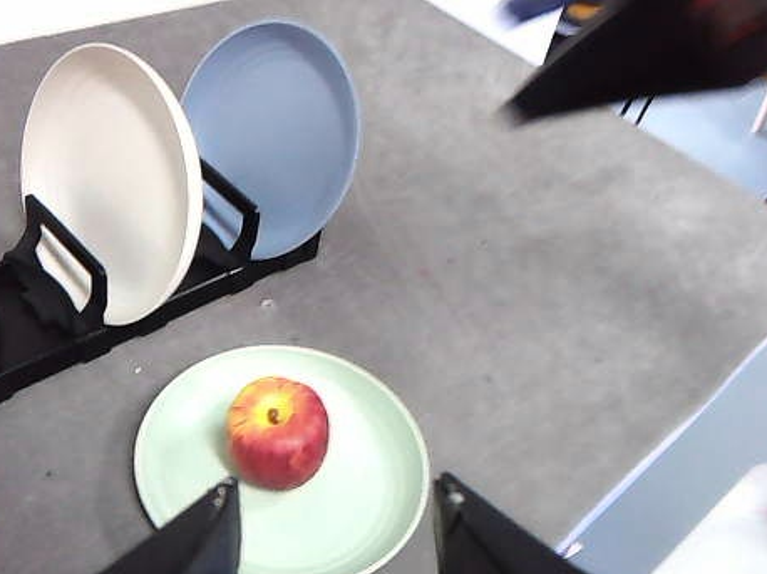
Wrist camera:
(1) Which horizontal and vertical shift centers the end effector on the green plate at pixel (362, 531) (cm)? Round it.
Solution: 2 cm right and 23 cm down.
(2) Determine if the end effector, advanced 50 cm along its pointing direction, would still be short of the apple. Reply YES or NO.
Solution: NO.
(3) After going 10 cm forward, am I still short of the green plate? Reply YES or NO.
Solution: YES.
